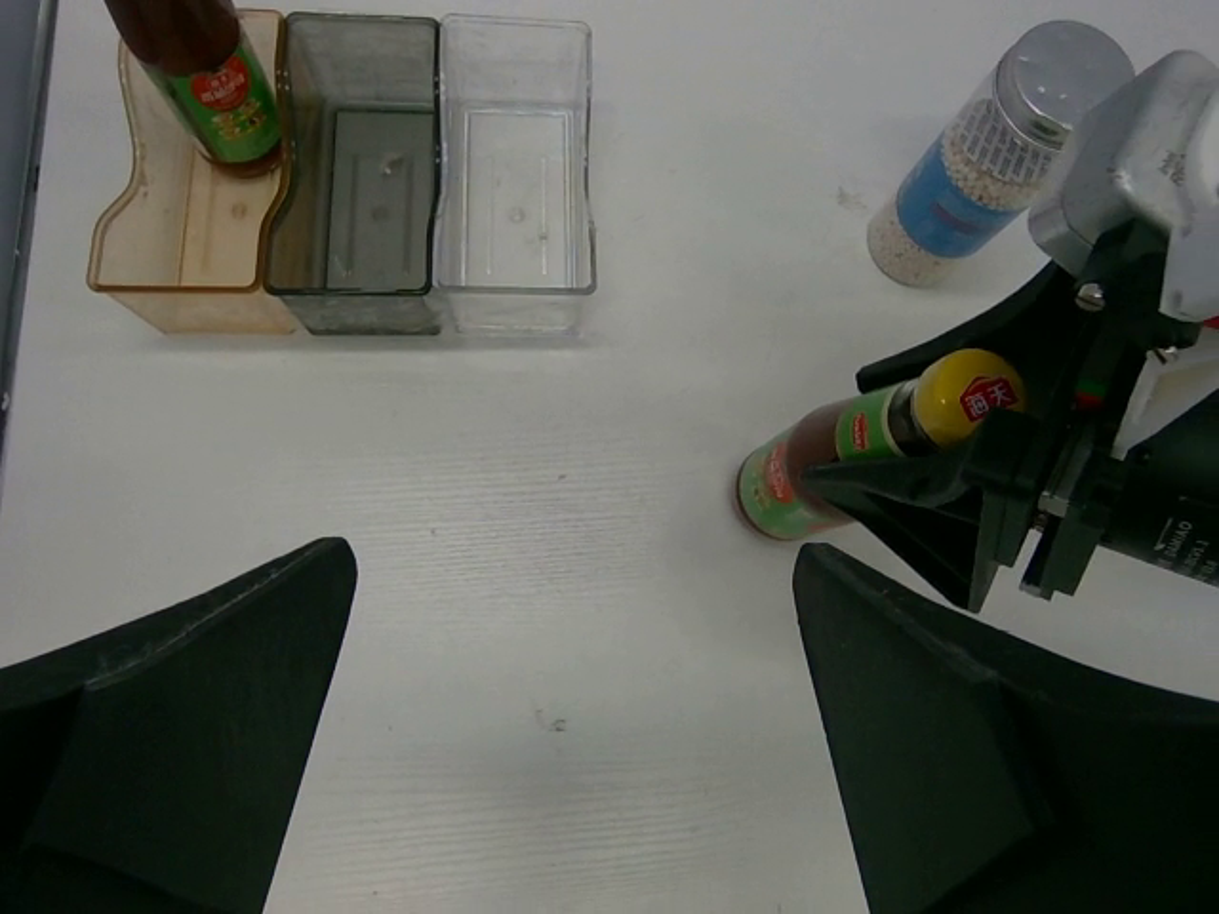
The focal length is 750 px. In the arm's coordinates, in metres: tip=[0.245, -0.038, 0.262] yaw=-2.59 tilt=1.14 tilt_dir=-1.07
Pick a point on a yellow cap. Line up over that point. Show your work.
Yellow cap: pixel (972, 381)
Going straight down, the gripper lands at: (546, 619)
Gap right in the image ≈ 0.123 m
Gap up in the image ≈ 0.061 m
Image right, in the arm's axes = (cos(yaw), sin(yaw)) = (cos(-2.59), sin(-2.59)) = (-0.852, -0.524)
Image up, in the arm's axes = (-sin(yaw), cos(yaw)) = (0.524, -0.852)
Move = gap right × image right + gap up × image up = 0.123 × (-0.852, -0.524) + 0.061 × (0.524, -0.852) = (-0.073, -0.116) m
Goal = tip + move = (0.245, -0.038) + (-0.073, -0.116) = (0.172, -0.154) m
Distance to move = √((-0.073)² + (-0.116)²) = 0.137 m
Lined up to begin with (within 0.02 m)? 0.137 ≥ 0.02, so no
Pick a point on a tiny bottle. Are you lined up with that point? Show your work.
Tiny bottle: pixel (979, 176)
Going straight down, the gripper lands at: (546, 619)
Gap right in the image ≈ 0.200 m
Gap up in the image ≈ 0.203 m
Image right, in the arm's axes = (cos(yaw), sin(yaw)) = (cos(-2.59), sin(-2.59)) = (-0.852, -0.524)
Image up, in the arm's axes = (-sin(yaw), cos(yaw)) = (0.524, -0.852)
Move = gap right × image right + gap up × image up = 0.200 × (-0.852, -0.524) + 0.203 × (0.524, -0.852) = (-0.064, -0.278) m
Goal = tip + move = (0.245, -0.038) + (-0.064, -0.278) = (0.181, -0.316) m
Distance to move = √((-0.064)² + (-0.278)²) = 0.285 m
Lined up (within 0.02 m)? 0.285 ≥ 0.02, so no
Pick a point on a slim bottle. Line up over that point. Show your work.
Slim bottle: pixel (187, 42)
Going straight down, the gripper lands at: (546, 619)
Gap right in the image ≈ -0.170 m
Gap up in the image ≈ 0.250 m
Image right, in the arm's axes = (cos(yaw), sin(yaw)) = (cos(-2.59), sin(-2.59)) = (-0.852, -0.524)
Image up, in the arm's axes = (-sin(yaw), cos(yaw)) = (0.524, -0.852)
Move = gap right × image right + gap up × image up = -0.170 × (-0.852, -0.524) + 0.250 × (0.524, -0.852) = (0.276, -0.124) m
Goal = tip + move = (0.245, -0.038) + (0.276, -0.124) = (0.521, -0.162) m
Distance to move = √(0.276² + (-0.124)²) = 0.303 m
Lined up to begin with (within 0.02 m)? 0.303 ≥ 0.02, so no
